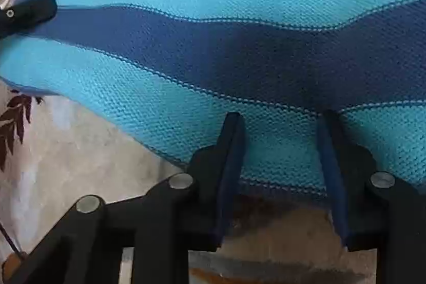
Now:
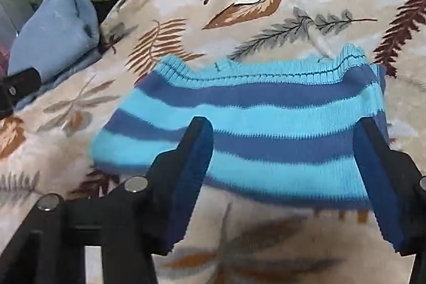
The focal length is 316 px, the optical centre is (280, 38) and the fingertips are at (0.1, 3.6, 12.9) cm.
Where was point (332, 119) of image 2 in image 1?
out of view
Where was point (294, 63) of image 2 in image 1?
out of view
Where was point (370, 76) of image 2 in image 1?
out of view
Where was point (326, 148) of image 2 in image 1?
[344, 46]
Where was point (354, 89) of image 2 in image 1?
out of view
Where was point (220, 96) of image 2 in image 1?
out of view
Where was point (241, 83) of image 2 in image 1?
out of view
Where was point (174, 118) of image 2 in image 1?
out of view
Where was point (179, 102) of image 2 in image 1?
out of view
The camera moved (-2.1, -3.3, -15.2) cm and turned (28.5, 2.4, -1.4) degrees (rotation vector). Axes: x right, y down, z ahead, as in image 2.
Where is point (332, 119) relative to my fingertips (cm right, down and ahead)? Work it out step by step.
Match in image 1: out of view, so can't triangulate
Estimated depth ~ 28.5 cm
Right of the camera ~ 4.9 cm
Down from the camera ~ 7.6 cm
From the fingertips = (right, down, depth) - fingertips = (4.9, 7.6, 28.5) - (0.1, 3.6, 12.9) = (4.8, 4.0, 15.6) cm
Between the fingers? no
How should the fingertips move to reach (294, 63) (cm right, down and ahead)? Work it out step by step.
Match in image 1: out of view, so can't triangulate
Estimated depth ~ 39.2 cm
Right of the camera = (x - centre x) * depth / focal length = (294 - 280) * 39.2 / 316 = 1.7 cm
Down from the camera = (y - centre y) * depth / focal length = (63 - 38) * 39.2 / 316 = 3.1 cm
From the fingertips = (right, down, depth) - fingertips = (1.7, 3.1, 39.2) - (0.1, 3.6, 12.9) = (1.6, -0.5, 26.3) cm
Between the fingers? no
